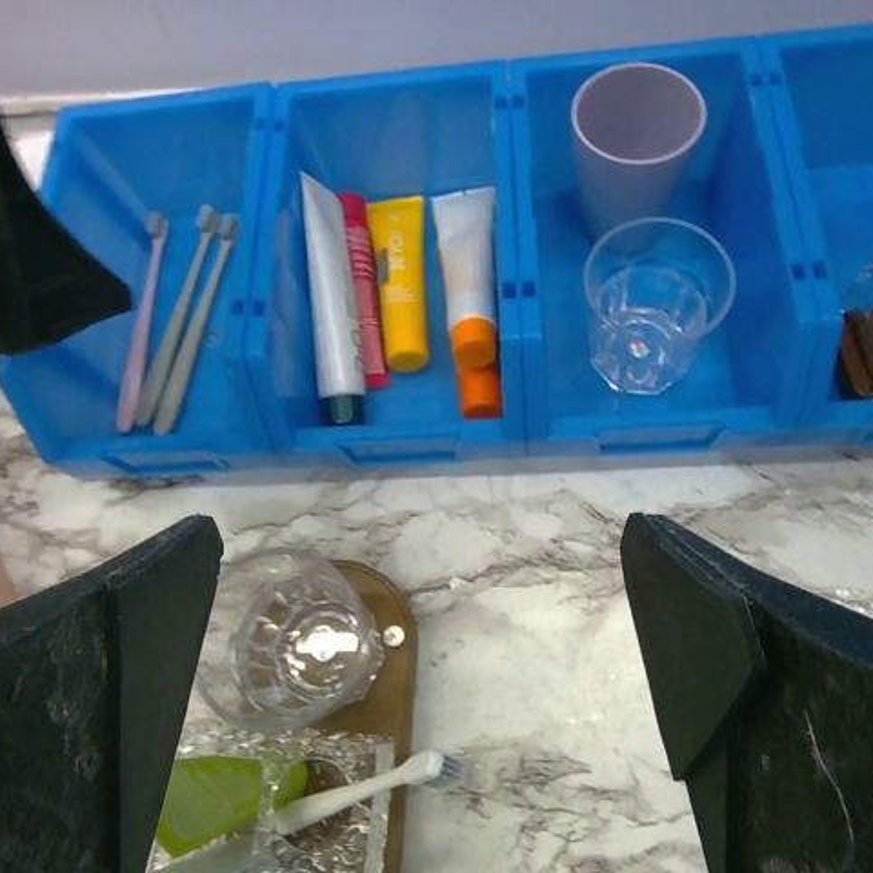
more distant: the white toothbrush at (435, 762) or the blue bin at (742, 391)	blue bin
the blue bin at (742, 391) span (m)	0.249
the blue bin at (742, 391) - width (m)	0.149
